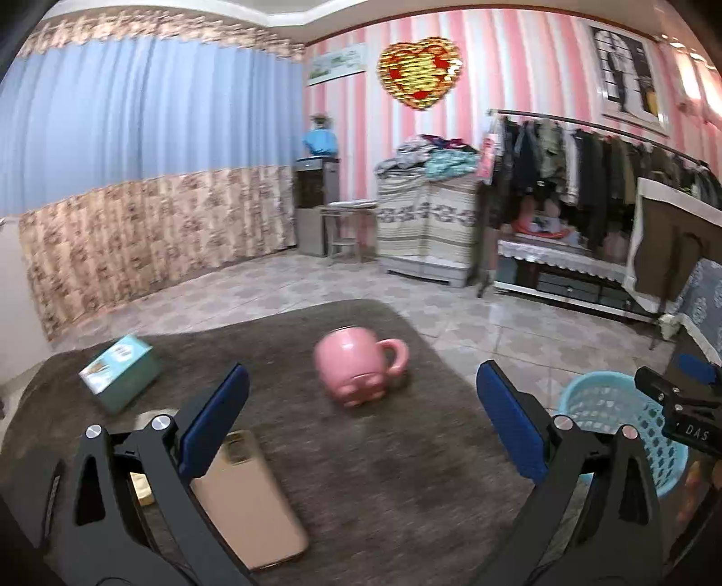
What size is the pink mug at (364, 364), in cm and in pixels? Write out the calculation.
Real size ~ 9.1 cm
Edges: (346, 327), (381, 397)
Size in the image = sqrt((381 - 346)**2 + (397 - 327)**2) = 78 px
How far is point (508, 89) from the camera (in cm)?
164.9
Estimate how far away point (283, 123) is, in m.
2.576
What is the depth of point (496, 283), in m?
1.925
